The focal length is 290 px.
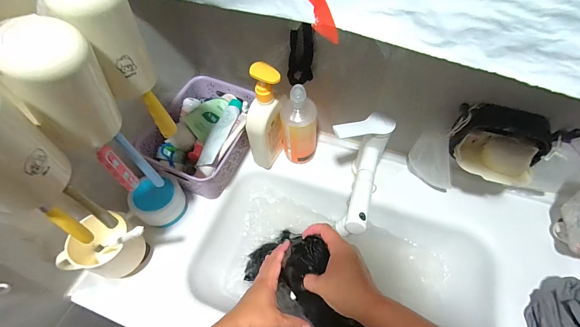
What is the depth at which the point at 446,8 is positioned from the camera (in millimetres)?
244

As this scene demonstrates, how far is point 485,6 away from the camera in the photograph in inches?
9.06

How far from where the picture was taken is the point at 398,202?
61.9 cm

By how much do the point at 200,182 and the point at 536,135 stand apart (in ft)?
1.827

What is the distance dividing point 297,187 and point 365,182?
23.9cm

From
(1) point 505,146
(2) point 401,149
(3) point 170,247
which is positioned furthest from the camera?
(2) point 401,149

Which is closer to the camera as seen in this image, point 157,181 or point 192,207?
point 157,181

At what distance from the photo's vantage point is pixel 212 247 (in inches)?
22.69

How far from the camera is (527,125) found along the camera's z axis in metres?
0.456

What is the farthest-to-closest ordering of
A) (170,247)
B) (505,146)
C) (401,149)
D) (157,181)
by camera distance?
(401,149), (170,247), (505,146), (157,181)

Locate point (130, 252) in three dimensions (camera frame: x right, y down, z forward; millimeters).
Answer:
(-265, 147, 480)

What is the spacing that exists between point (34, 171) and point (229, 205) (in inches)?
16.21

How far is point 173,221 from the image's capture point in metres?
0.554

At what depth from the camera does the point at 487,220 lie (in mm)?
545

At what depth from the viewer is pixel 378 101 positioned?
57.4 centimetres

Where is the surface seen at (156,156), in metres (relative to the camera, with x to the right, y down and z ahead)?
(-0.264, -0.014, 0.572)

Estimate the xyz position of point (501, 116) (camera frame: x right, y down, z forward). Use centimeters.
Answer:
(34.8, -7.8, 47.6)

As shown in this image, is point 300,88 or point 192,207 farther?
point 192,207

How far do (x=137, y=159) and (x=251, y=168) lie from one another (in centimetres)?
30.0

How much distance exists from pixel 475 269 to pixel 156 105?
61.1 cm

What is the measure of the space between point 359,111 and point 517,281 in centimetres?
41.0

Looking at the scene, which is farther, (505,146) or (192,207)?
(192,207)

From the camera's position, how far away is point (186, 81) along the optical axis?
0.608 meters
